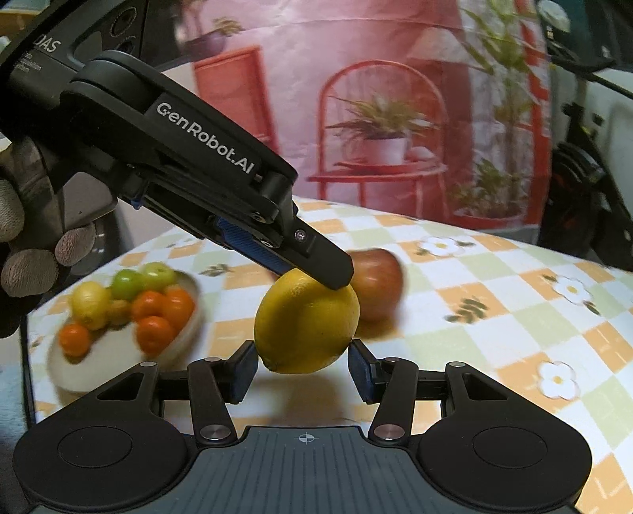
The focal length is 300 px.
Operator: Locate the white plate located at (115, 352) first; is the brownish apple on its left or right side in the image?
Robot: Right.
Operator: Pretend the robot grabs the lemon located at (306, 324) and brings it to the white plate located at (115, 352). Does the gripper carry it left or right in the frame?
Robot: Left.
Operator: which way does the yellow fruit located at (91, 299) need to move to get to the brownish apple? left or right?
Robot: Right.
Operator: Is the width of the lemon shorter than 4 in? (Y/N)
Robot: Y.
